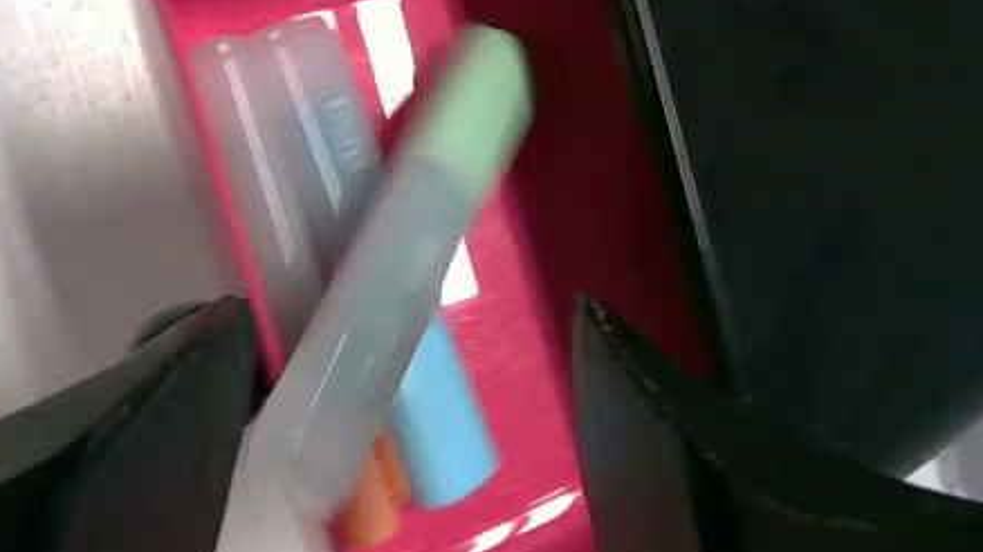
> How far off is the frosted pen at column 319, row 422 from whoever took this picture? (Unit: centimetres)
16.4 cm.
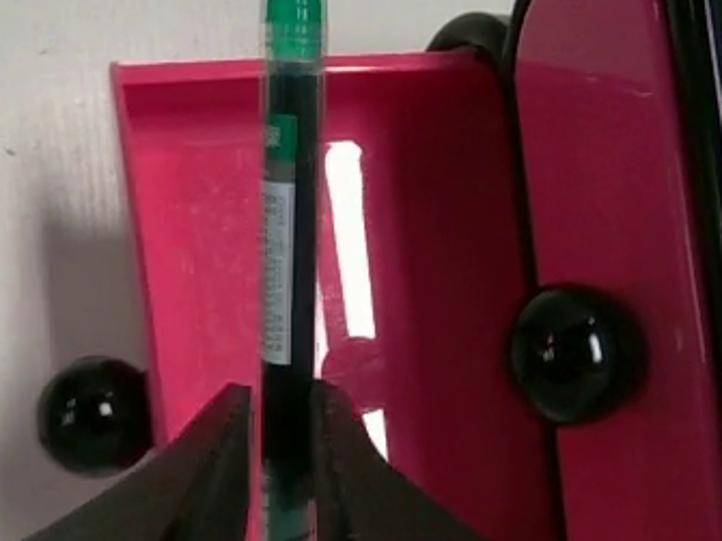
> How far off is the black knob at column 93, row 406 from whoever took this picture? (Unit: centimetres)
20.4 cm.
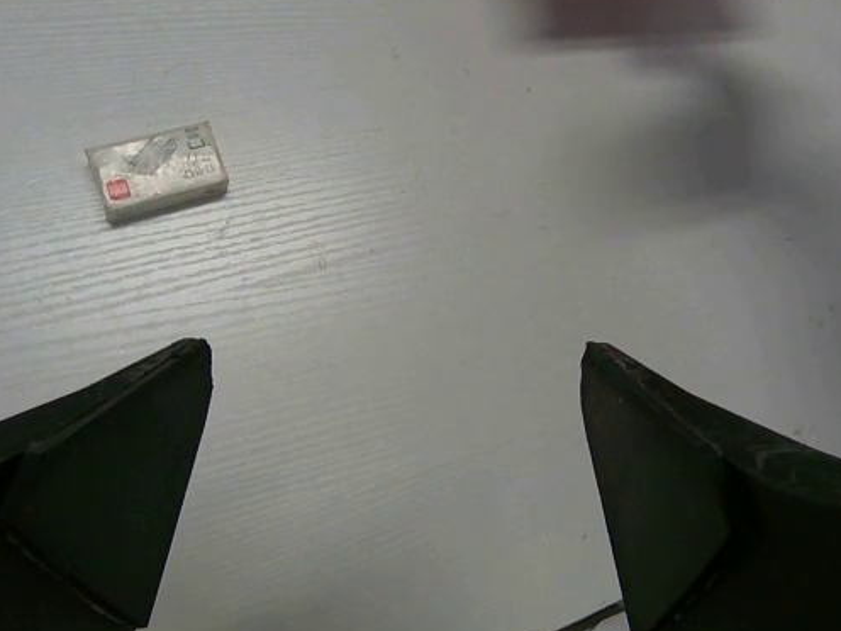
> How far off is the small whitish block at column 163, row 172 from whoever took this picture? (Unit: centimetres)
29.0 cm.
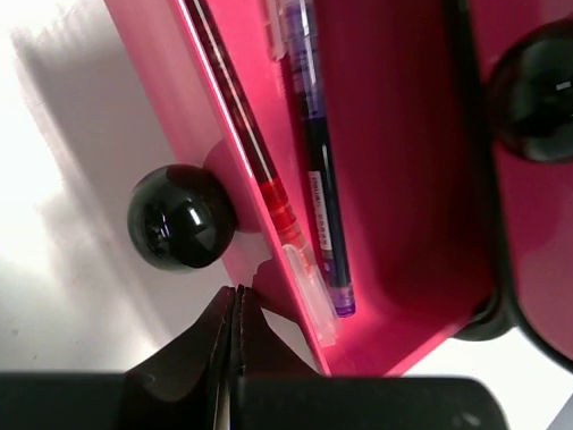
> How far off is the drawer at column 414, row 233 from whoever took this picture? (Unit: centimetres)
18.2 cm.
